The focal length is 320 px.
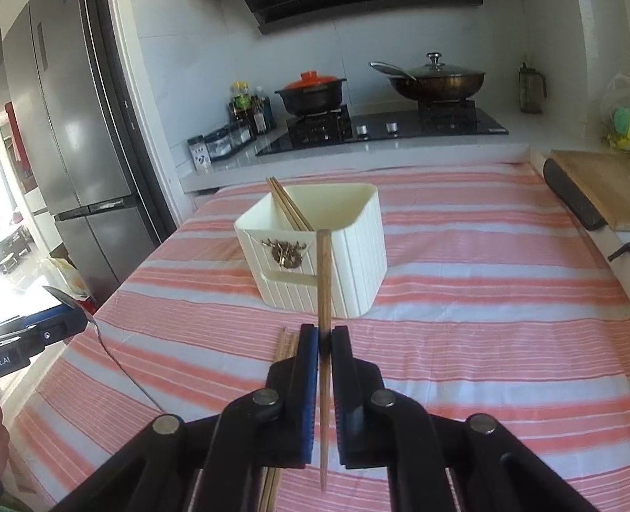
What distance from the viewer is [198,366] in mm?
371

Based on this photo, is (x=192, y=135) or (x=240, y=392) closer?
(x=240, y=392)

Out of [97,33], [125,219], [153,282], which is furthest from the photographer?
[125,219]

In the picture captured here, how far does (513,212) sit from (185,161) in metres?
0.96

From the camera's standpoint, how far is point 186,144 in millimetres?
992

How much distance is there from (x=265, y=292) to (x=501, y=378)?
308 mm

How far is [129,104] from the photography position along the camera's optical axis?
0.78 metres

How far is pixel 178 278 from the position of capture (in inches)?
21.71

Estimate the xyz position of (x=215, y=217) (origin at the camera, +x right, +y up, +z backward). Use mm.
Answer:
(-243, 94, -760)

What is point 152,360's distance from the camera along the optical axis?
391mm

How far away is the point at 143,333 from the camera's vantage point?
1.452ft

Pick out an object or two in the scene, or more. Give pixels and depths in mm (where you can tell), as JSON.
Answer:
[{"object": "cutting board", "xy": [621, 195]}, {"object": "wooden chopstick", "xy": [323, 284]}, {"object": "fridge", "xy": [65, 121], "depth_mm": 893}, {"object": "box", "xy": [355, 270], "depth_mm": 354}]

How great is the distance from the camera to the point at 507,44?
2.913ft

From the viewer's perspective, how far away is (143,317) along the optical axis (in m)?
0.48

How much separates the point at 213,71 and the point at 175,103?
0.31 metres

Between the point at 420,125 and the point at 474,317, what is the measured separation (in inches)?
29.10

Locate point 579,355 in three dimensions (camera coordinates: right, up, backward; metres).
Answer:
(0.281, -0.109, -0.245)

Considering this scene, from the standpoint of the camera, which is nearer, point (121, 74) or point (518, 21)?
point (121, 74)
